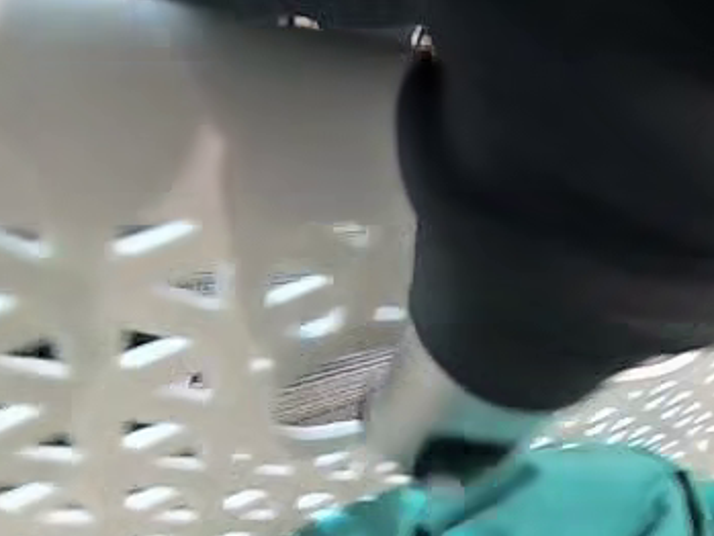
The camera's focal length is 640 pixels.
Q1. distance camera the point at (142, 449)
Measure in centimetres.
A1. 9.7 centimetres

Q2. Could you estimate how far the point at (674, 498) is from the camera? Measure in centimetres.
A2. 15.1 centimetres

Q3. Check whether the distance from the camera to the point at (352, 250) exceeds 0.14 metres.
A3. nope

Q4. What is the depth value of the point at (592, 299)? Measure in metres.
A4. 0.059 metres

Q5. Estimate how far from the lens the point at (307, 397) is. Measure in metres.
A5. 0.095 metres

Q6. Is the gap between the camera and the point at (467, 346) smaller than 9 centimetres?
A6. yep

